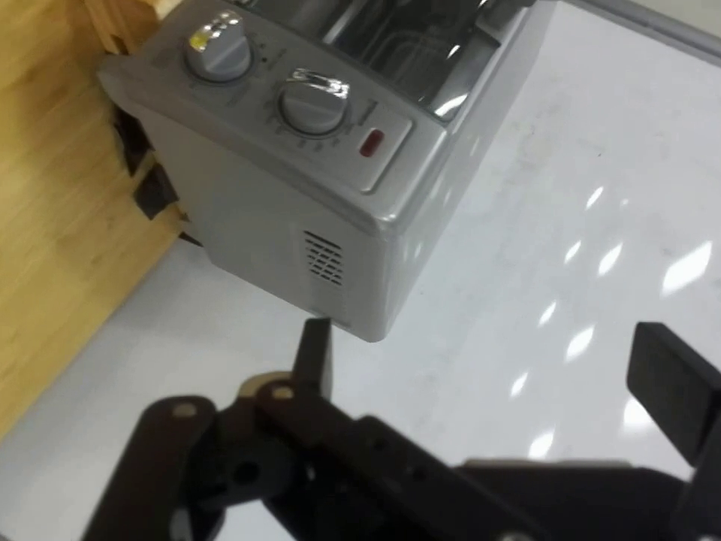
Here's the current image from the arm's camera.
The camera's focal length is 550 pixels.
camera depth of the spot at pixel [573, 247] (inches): 26
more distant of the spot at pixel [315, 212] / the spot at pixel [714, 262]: spot at pixel [714, 262]
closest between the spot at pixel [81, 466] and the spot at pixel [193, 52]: spot at pixel [193, 52]
